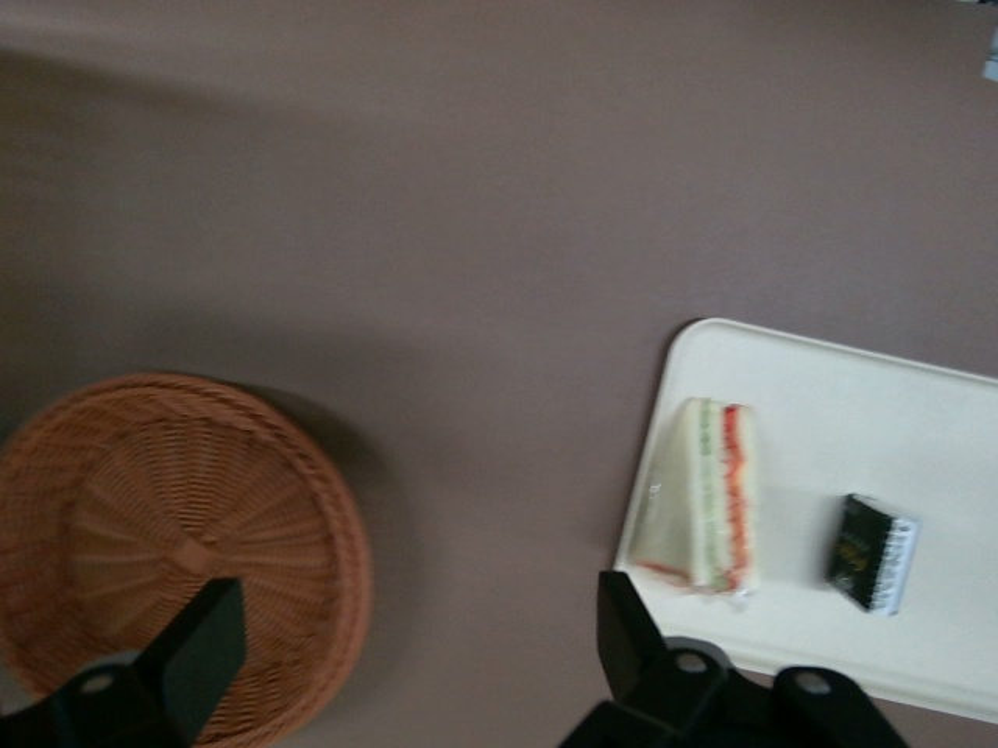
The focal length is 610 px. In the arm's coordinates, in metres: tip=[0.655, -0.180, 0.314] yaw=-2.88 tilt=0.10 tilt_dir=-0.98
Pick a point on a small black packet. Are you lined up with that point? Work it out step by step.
Small black packet: at (870, 550)
Spot straight below the gripper: (498, 421)
Gap right in the image ~ 0.269 m
Gap up in the image ~ -0.091 m
Image right, in the arm's axes = (cos(yaw), sin(yaw)) = (cos(-2.88), sin(-2.88)) = (-0.966, -0.259)
Image up, in the arm's axes = (-sin(yaw), cos(yaw)) = (0.259, -0.966)
Move = gap right * image right + gap up * image up = 0.269 * (-0.966, -0.259) + (-0.091) * (0.259, -0.966) = (-0.283, 0.018) m
New position = tip + move = (0.655, -0.180) + (-0.283, 0.018) = (0.372, -0.162) m
Length of the move = sqrt((-0.283)**2 + 0.018**2) = 0.284 m
Lined up (within 0.02 m)? 0.284 >= 0.02, so no
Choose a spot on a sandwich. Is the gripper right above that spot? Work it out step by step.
Sandwich: at (711, 496)
Spot straight below the gripper: (498, 421)
Gap right in the image ~ 0.161 m
Gap up in the image ~ -0.057 m
Image right, in the arm's axes = (cos(yaw), sin(yaw)) = (cos(-2.88), sin(-2.88)) = (-0.966, -0.259)
Image up, in the arm's axes = (-sin(yaw), cos(yaw)) = (0.259, -0.966)
Move = gap right * image right + gap up * image up = 0.161 * (-0.966, -0.259) + (-0.057) * (0.259, -0.966) = (-0.170, 0.013) m
New position = tip + move = (0.655, -0.180) + (-0.170, 0.013) = (0.485, -0.167) m
Length of the move = sqrt((-0.170)**2 + 0.013**2) = 0.170 m
Lined up (within 0.02 m)? 0.170 >= 0.02, so no
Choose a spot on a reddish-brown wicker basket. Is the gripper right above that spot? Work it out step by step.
Reddish-brown wicker basket: at (155, 538)
Spot straight below the gripper: (498, 421)
Gap right in the image ~ -0.270 m
Gap up in the image ~ -0.089 m
Image right, in the arm's axes = (cos(yaw), sin(yaw)) = (cos(-2.88), sin(-2.88)) = (-0.966, -0.259)
Image up, in the arm's axes = (-sin(yaw), cos(yaw)) = (0.259, -0.966)
Move = gap right * image right + gap up * image up = -0.270 * (-0.966, -0.259) + (-0.089) * (0.259, -0.966) = (0.238, 0.156) m
New position = tip + move = (0.655, -0.180) + (0.238, 0.156) = (0.893, -0.024) m
Length of the move = sqrt(0.238**2 + 0.156**2) = 0.285 m
Lined up (within 0.02 m)? 0.285 >= 0.02, so no
